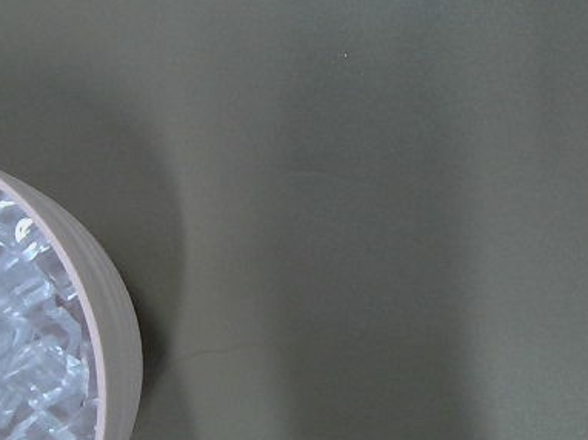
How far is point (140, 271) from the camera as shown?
0.376 m

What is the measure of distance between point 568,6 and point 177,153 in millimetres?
199

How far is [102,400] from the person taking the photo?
27.7cm

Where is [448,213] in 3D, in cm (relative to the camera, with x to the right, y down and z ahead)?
(7.3, -0.3, 33.1)

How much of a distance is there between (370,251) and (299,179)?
0.050 meters

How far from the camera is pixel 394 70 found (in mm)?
338

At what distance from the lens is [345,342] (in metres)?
0.345

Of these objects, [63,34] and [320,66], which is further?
[63,34]

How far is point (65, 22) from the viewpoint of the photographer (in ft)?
1.270

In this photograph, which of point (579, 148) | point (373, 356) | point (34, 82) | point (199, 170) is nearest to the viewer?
point (579, 148)

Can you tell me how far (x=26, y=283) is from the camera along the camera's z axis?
326mm

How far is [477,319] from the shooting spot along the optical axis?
12.88 inches

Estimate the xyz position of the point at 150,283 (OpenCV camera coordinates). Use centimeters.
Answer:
(-7.5, 3.3, 37.5)

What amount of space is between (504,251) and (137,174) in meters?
0.189

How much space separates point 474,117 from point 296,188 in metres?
0.092

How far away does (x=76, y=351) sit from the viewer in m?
0.329

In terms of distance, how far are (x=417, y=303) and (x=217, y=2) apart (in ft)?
0.587

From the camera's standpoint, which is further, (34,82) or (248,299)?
(34,82)

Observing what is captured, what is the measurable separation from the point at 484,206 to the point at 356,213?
0.061 m

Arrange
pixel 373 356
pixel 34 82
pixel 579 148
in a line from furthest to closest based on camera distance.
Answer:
1. pixel 34 82
2. pixel 373 356
3. pixel 579 148

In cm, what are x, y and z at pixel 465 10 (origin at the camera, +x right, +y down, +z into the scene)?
(7.9, -9.7, 32.9)

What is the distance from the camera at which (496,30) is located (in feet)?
1.066
